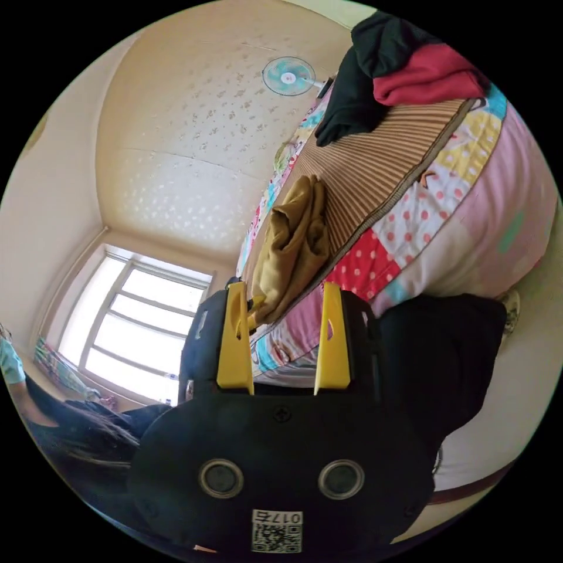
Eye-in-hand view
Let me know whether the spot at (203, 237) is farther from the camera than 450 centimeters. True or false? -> False.
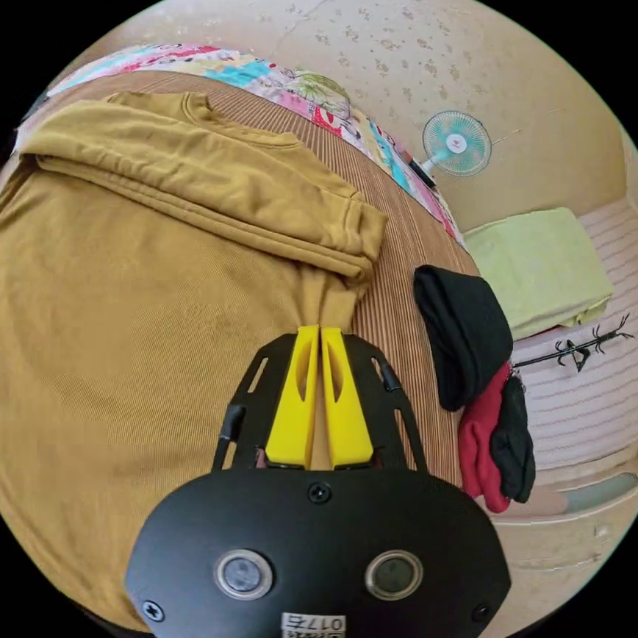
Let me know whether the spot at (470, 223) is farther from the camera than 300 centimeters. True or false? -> False.
